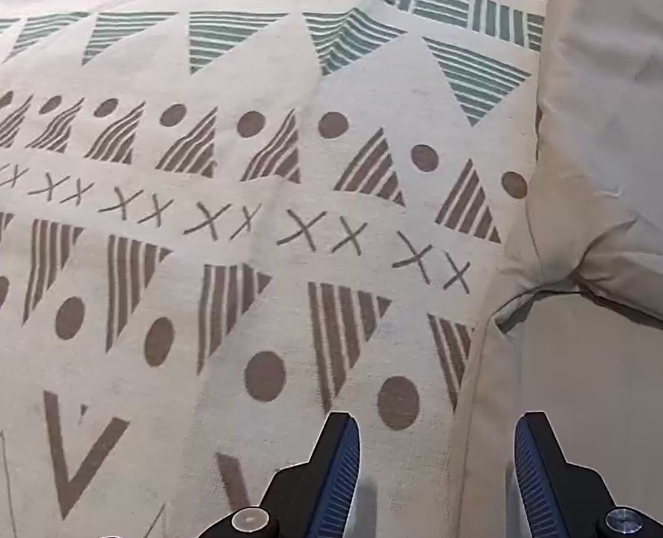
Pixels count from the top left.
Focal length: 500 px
Q: If you measured from the camera, would point [659, 121] or point [226, 410] be closer?
A: Point [226, 410].
Q: Of point [459, 466] and point [532, 230], which sits deeper in the scene?
A: Point [532, 230].
Q: What depth would a depth sensor at the camera report for point [121, 267]? (in mm)
A: Roughly 190 mm.
Q: How far into the scene is point [605, 328], counting from the camera? (in mm)
A: Roughly 180 mm.
Q: Please tell me the depth of point [235, 327] as seen from the camera. (in mm)
A: Roughly 175 mm.
